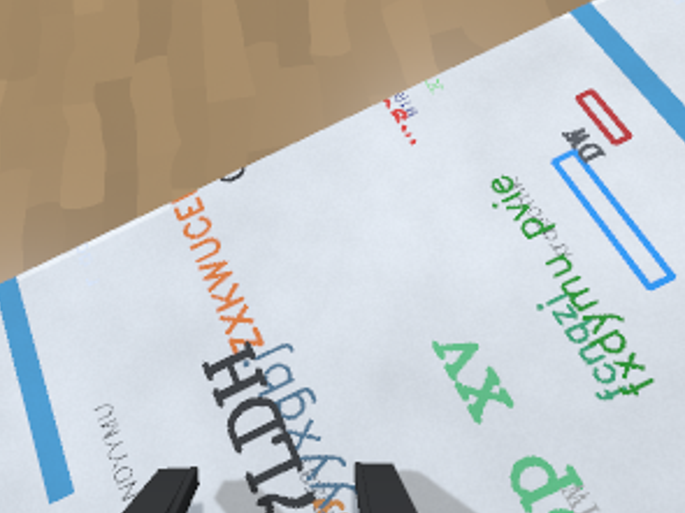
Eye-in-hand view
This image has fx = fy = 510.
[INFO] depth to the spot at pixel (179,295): 12.7 cm
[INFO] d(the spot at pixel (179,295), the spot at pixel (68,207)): 4.5 cm
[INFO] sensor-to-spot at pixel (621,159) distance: 13.2 cm
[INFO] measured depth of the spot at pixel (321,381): 11.5 cm
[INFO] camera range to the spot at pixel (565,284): 12.0 cm
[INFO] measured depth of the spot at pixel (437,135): 14.0 cm
